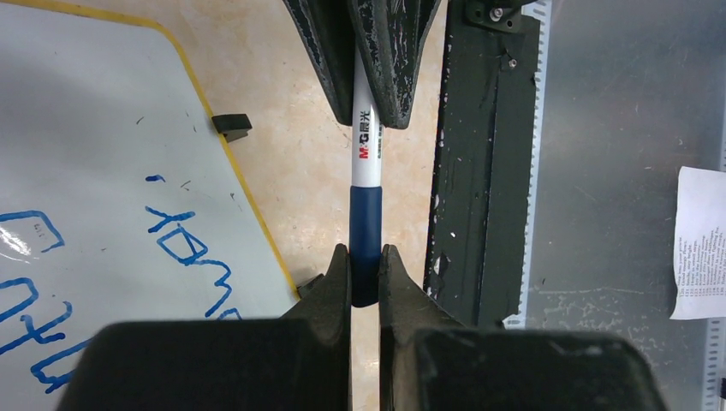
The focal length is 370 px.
**Question:** I'd like the distance from the camera to pixel 378,330.
a. 14 cm
b. 7 cm
**Answer:** b.

**Question:** What distance is pixel 618,207 from the camera at?
a. 47 cm
b. 93 cm
**Answer:** a.

**Question:** how far is it pixel 29,129 to pixel 297,277
a. 131 cm
b. 39 cm
c. 21 cm
d. 71 cm
**Answer:** c.

**Question:** Is pixel 265,128 or pixel 29,129 the nearer one?
a. pixel 29,129
b. pixel 265,128
**Answer:** a.

**Question:** What depth would a depth sensor at the camera report for pixel 467,333?
a. 6 cm
b. 3 cm
**Answer:** b.

**Question:** What depth does the camera see pixel 163,134 at?
a. 23 cm
b. 11 cm
c. 16 cm
d. 33 cm
**Answer:** a.

**Question:** Looking at this photo, what's the depth of pixel 297,277?
a. 33 cm
b. 21 cm
**Answer:** a.

